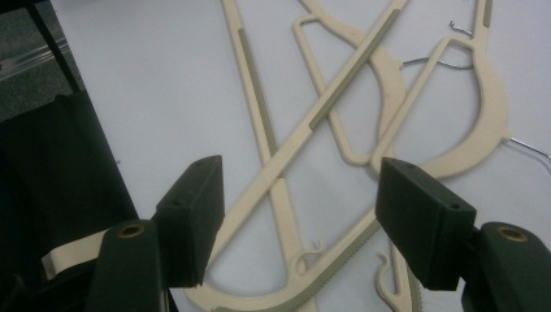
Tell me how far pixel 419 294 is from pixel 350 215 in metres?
0.060

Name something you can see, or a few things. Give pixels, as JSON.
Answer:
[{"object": "crossed hangers", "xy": [325, 111]}]

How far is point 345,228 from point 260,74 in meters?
0.141

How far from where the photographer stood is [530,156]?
20.0 centimetres

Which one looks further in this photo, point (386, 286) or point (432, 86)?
point (432, 86)

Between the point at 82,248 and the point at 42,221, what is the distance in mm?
51

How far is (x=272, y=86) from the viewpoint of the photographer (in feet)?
0.769

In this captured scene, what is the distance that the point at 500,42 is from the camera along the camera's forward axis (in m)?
0.244

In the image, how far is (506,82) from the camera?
0.227 metres

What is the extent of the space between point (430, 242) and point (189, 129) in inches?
7.40

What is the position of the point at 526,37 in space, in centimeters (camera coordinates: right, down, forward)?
(22.0, -10.4, 24.4)

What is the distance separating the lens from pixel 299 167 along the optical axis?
0.669 ft

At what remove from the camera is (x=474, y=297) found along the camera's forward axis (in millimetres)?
65

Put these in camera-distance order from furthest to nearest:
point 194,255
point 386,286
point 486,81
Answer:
1. point 486,81
2. point 386,286
3. point 194,255

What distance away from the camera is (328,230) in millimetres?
185

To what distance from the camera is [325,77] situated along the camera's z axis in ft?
0.774

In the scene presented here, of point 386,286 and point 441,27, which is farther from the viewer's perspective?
point 441,27

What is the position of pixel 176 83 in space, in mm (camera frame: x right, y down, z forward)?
(-84, -62, 239)
